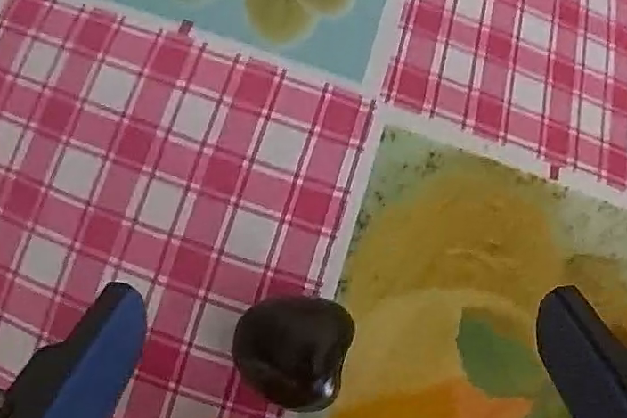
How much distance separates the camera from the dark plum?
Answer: 0.115 m
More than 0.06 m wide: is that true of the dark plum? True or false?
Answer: false
